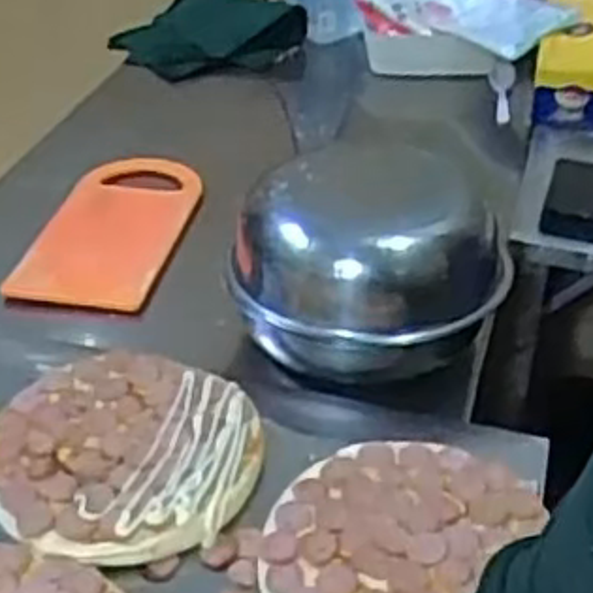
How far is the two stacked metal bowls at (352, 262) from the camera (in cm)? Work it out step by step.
Endpoints: (230, 262), (513, 262)
True size ≈ 26.5 cm
Apparent size = 513 - 230 = 283 px
Focal length ≈ 1130 px
Depth = focal length × true size / apparent size = 1130 × 26.5 / 283 = 105.8 cm
